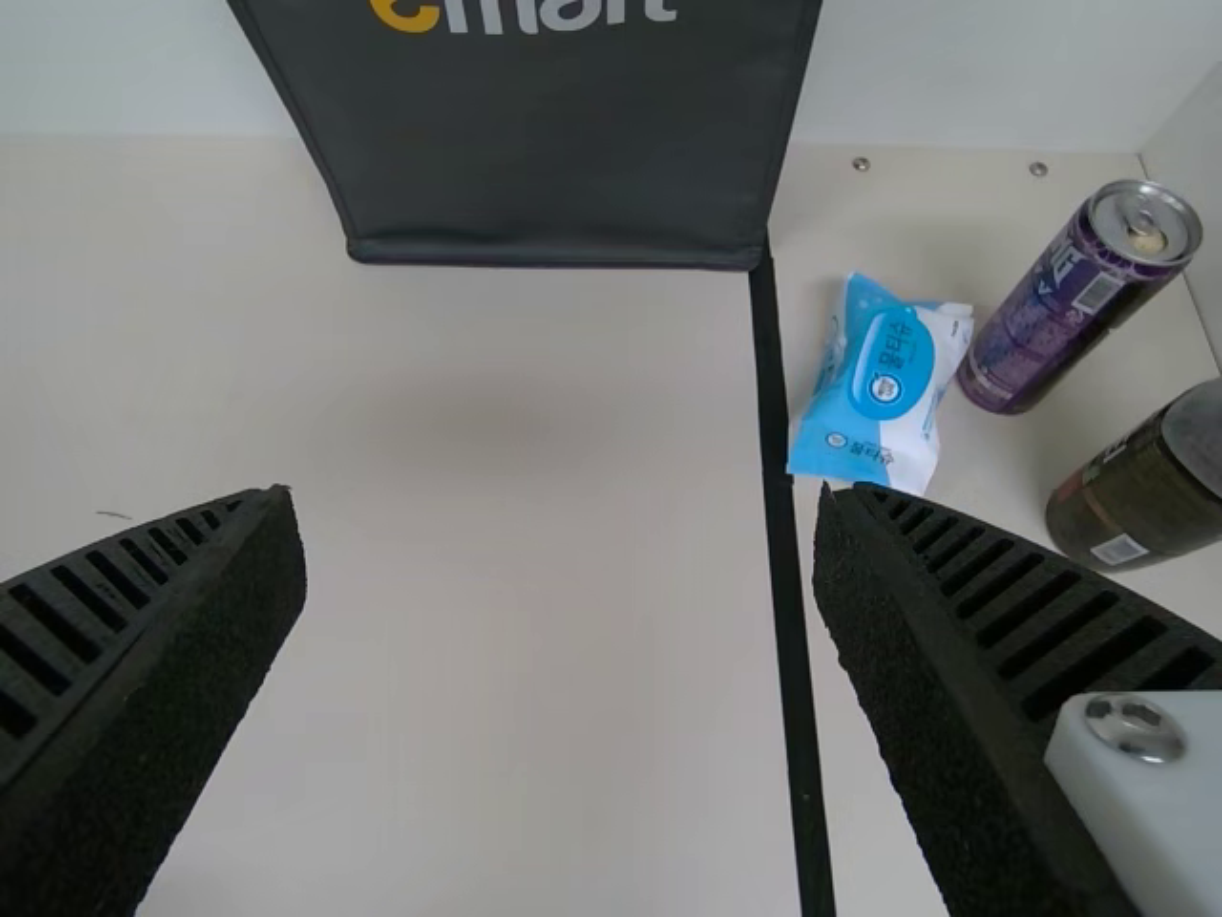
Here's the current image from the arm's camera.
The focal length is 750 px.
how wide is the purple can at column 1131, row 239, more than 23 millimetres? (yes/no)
Yes

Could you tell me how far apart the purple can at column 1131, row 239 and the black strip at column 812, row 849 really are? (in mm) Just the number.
352

